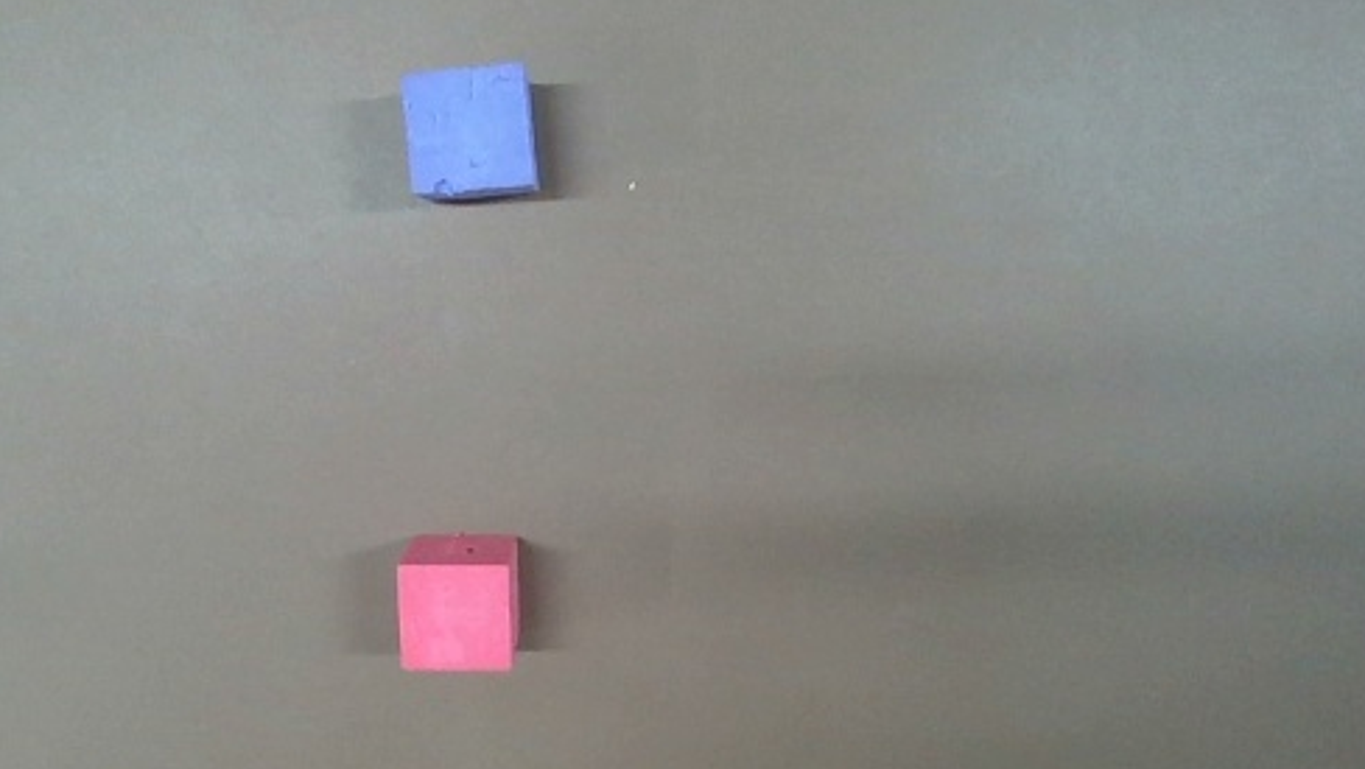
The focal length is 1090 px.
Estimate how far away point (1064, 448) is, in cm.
60.6
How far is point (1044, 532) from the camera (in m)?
0.614
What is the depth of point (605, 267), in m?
0.599
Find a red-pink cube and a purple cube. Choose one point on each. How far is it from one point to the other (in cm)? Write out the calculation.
Red-pink cube: at (457, 577), depth ≈ 57.5 cm
Purple cube: at (468, 116), depth ≈ 53.2 cm
Gap across the image ≈ 23.2 cm
Depth gap = 57.5 − 53.2 = 4.3 cm
Total distance = √(gap across the image² + depth gap²) = √(23.2² + 4.3²) = 23.6 cm
